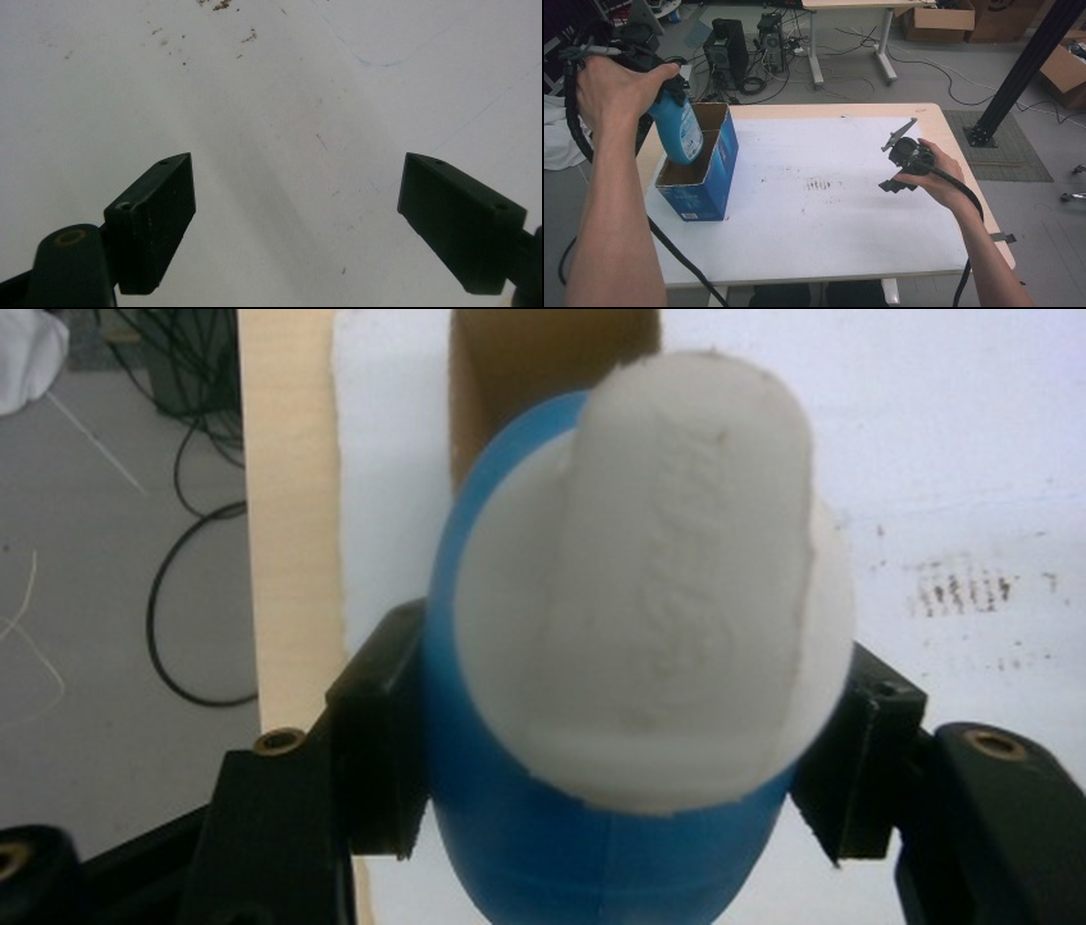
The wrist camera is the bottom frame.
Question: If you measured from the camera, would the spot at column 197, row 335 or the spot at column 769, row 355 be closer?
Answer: the spot at column 769, row 355

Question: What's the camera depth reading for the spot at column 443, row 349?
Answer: ~436 mm

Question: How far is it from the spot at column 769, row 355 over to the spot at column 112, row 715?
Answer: ~1372 mm

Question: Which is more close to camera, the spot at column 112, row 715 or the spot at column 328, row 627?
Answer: the spot at column 328, row 627

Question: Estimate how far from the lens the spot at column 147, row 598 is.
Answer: ~1164 mm

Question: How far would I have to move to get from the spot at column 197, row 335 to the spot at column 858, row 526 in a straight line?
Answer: ~1295 mm

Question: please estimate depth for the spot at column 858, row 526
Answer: ~403 mm

